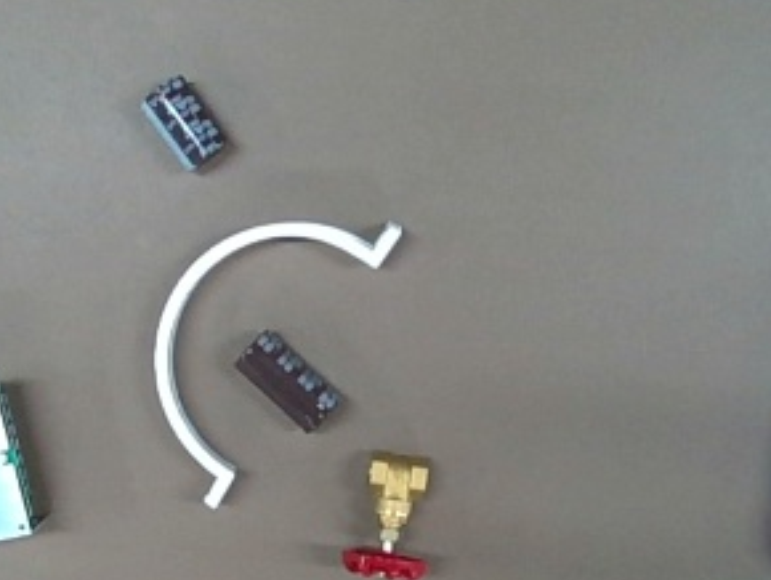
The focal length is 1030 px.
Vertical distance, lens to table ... 0.624 m
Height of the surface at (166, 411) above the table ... 0.021 m
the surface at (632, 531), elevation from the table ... 0.000 m
